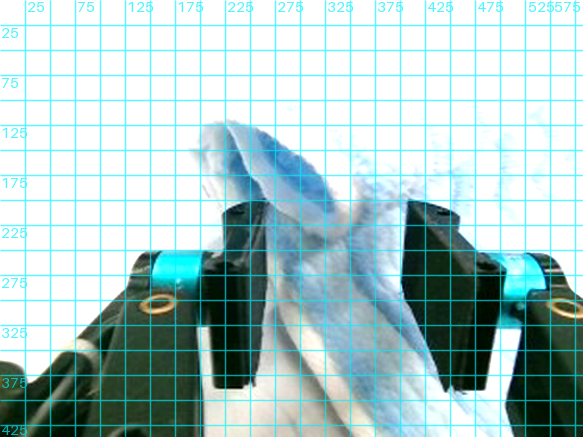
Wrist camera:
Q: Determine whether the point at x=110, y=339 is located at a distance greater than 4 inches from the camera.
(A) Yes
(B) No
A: B
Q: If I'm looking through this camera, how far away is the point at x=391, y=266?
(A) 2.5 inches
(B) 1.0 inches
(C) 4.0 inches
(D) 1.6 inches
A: C
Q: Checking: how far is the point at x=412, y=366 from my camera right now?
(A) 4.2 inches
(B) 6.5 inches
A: A
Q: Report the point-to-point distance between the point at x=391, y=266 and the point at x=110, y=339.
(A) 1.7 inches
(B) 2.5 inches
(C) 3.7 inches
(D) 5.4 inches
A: B
